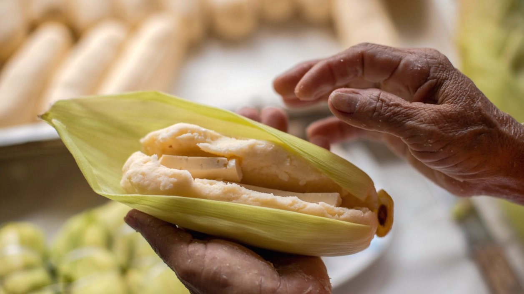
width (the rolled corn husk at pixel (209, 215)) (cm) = 6.9
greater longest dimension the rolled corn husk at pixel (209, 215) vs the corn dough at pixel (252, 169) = rolled corn husk
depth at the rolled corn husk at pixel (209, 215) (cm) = 27.1
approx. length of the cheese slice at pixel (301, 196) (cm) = 5.7
